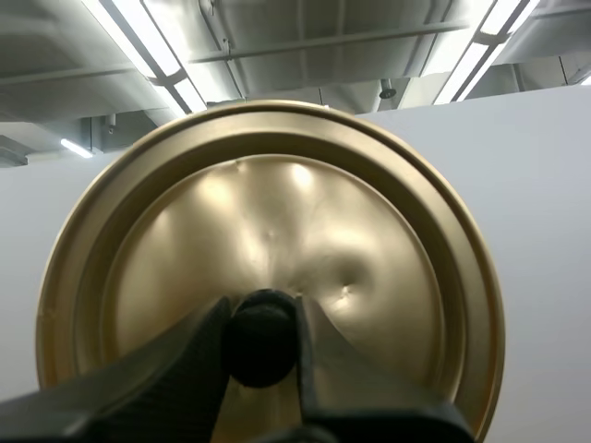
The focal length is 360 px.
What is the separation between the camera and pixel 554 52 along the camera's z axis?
98.63 inches

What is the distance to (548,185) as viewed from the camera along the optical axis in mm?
474

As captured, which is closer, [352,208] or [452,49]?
[352,208]

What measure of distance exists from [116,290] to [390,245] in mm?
117

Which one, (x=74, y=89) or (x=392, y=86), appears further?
(x=392, y=86)

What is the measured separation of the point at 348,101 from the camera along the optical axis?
3.165 metres

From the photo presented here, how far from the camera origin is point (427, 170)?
0.490 ft

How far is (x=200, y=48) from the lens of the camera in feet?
6.932

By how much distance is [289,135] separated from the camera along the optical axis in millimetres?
154

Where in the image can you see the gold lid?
[269,259]

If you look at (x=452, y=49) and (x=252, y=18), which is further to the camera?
(x=452, y=49)

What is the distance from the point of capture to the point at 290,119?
0.506ft

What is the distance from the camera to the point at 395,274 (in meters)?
0.150

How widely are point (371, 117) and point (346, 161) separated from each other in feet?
1.334

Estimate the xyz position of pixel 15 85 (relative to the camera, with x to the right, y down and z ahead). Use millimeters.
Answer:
(-1811, -856, 2246)

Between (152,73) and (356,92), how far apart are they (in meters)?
1.694

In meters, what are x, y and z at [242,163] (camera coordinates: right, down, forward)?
(-0.026, -0.025, 0.159)

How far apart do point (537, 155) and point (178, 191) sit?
50.5 cm
